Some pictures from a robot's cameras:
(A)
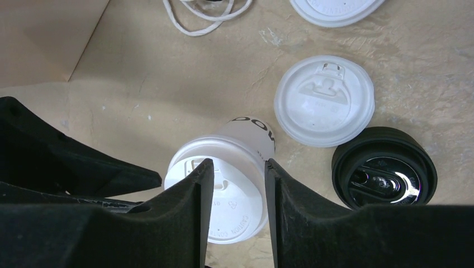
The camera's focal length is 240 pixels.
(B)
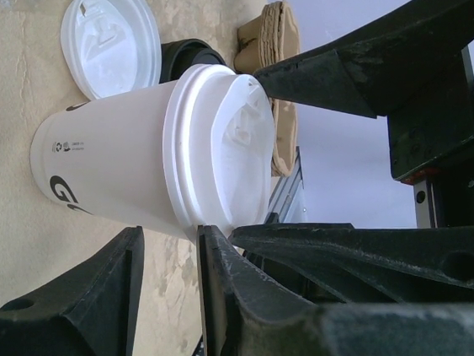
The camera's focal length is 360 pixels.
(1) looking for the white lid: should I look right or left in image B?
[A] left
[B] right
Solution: [A] left
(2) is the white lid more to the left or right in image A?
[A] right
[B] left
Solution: [A] right
